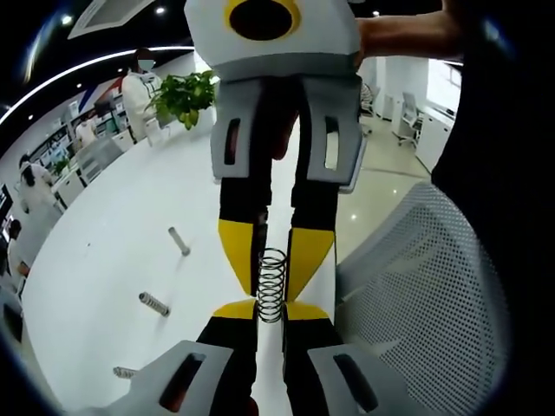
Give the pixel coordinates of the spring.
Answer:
[270,282]

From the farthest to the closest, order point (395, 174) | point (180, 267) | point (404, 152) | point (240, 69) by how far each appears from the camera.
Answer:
point (404, 152) → point (395, 174) → point (180, 267) → point (240, 69)

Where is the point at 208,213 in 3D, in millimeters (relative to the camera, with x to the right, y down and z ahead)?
(-127, -5, 348)

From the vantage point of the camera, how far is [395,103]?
2331 mm

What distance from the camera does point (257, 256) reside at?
0.097m

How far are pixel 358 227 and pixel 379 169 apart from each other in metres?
1.064

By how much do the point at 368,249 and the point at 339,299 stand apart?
8.5 cm

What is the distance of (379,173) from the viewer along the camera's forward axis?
6.057 ft

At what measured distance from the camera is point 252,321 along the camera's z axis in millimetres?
78

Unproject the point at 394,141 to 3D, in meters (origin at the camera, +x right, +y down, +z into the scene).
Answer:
(2.152, -1.320, 2.550)

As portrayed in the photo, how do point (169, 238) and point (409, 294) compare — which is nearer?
point (409, 294)

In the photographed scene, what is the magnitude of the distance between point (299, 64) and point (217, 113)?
0.052 metres

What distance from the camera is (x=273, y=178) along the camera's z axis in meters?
0.412

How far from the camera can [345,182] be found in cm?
8.1

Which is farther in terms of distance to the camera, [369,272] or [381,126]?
[381,126]

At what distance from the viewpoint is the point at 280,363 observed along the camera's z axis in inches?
6.22

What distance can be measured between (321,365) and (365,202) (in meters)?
1.717

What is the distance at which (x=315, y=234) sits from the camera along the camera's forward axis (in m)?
0.085
